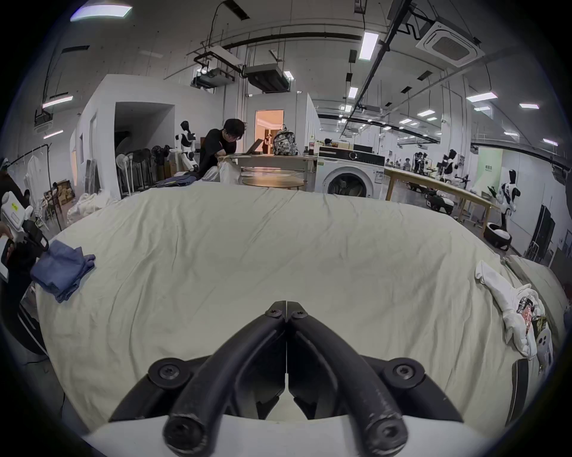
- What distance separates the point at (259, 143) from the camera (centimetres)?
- ~177.3 cm.
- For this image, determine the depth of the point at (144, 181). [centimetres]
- ~379.3 cm.
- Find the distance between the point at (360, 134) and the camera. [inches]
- ~260.9 in.
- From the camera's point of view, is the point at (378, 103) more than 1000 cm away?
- No.
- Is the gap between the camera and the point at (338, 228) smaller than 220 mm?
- No.
